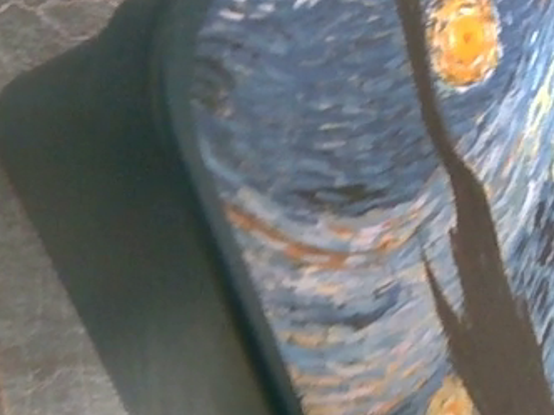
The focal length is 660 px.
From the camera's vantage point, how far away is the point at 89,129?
7.3 cm

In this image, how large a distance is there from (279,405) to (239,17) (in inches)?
1.49

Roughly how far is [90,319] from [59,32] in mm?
54

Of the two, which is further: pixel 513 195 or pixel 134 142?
pixel 513 195

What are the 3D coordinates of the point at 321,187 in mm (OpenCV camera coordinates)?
(4, -2, 67)

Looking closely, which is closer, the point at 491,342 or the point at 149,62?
the point at 149,62

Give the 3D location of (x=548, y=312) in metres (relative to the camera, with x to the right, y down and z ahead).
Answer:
(0.038, 0.015, 0.091)

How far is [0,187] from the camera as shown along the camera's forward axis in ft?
0.395

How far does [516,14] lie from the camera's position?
8.4cm

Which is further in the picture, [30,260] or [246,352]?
[30,260]

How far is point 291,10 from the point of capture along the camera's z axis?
65 millimetres

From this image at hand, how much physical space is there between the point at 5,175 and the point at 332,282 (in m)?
0.077

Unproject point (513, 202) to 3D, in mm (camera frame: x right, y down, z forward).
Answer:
(31, -1, 85)

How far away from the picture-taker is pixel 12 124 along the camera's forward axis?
0.346 ft

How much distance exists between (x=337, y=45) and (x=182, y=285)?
0.030 metres

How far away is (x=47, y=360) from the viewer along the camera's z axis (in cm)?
12.5

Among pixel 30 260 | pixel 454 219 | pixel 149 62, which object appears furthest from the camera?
pixel 30 260

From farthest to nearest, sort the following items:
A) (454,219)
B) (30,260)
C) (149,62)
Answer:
1. (30,260)
2. (454,219)
3. (149,62)

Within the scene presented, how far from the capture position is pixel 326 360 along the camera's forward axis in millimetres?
68

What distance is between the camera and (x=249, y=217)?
63 millimetres

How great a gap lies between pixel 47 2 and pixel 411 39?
79 mm

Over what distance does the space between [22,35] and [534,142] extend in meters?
0.090

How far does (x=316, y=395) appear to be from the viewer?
0.220 feet
